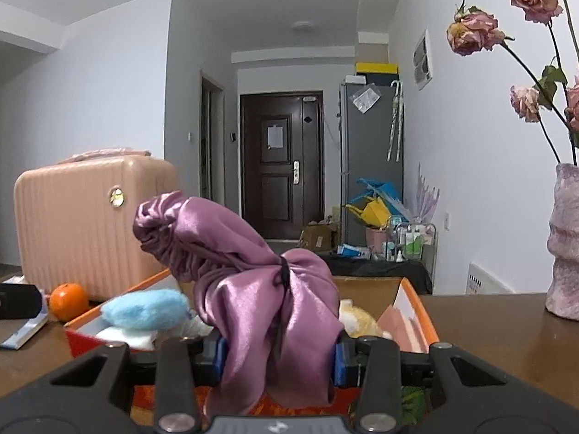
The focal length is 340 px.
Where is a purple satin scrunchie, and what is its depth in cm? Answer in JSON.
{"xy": [282, 346], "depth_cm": 10.7}
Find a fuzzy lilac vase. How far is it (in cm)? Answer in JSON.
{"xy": [570, 226], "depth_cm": 37.4}
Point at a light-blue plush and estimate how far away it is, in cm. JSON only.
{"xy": [146, 309], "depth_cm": 29.2}
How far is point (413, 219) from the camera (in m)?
2.201
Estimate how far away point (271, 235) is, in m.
4.958
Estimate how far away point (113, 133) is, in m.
2.672
